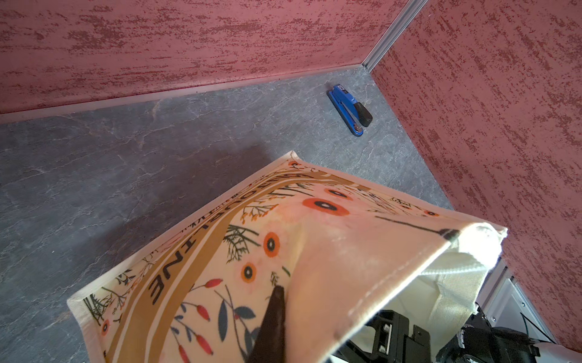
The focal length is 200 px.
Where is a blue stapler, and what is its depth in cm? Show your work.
Pixel: (356, 116)
Edge pixels: (333, 86), (363, 126)
Size in pixels = √((363 − 333)² + (126 − 86)²) = 50 px
Physical size ≈ 14.0 cm
Distance = focal length × physical size / size in pixels = 200 × 14.0 / 50 = 56.0 cm
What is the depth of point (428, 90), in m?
0.66
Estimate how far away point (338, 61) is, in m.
0.69
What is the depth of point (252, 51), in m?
0.47
